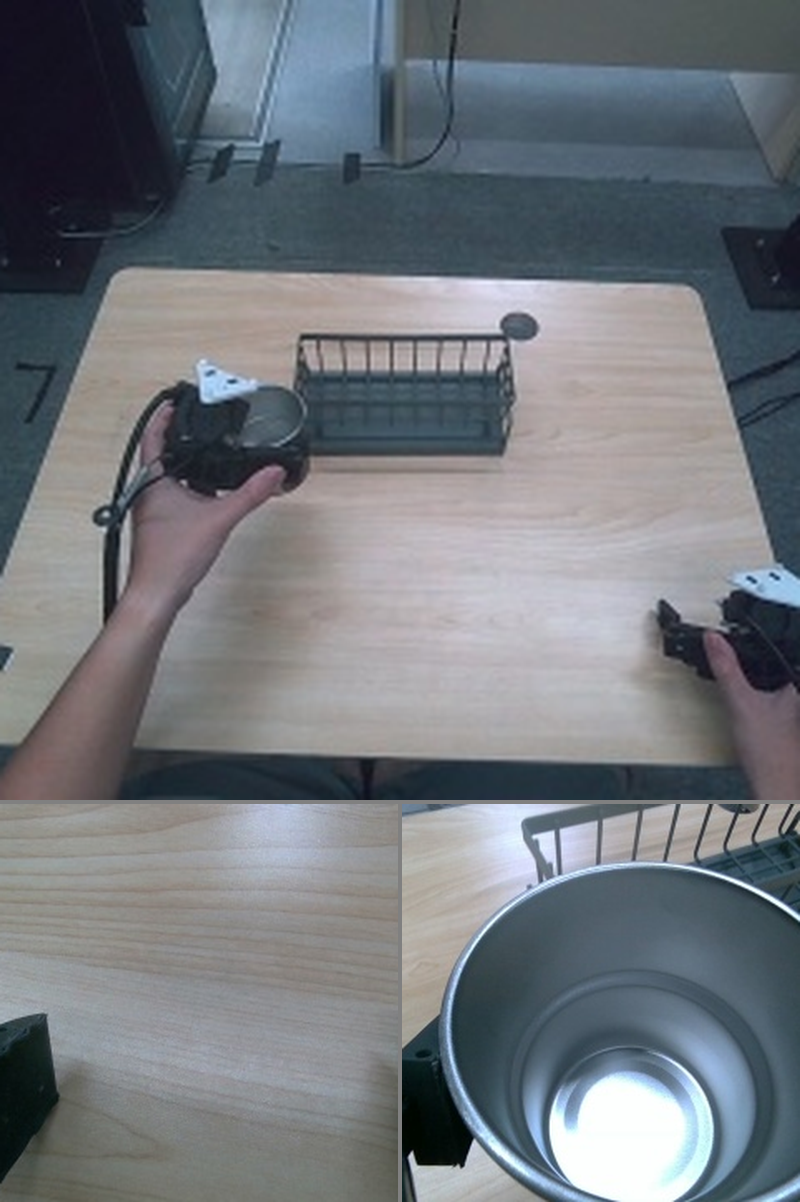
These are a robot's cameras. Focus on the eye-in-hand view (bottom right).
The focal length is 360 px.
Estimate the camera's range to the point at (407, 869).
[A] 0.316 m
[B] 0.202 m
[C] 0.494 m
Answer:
A
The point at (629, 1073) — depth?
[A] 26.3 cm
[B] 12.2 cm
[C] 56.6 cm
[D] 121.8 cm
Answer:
B
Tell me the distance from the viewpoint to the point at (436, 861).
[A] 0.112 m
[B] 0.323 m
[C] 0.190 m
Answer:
B
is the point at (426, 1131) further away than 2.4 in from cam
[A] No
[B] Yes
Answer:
B
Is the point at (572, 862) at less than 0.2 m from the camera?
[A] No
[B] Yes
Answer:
A
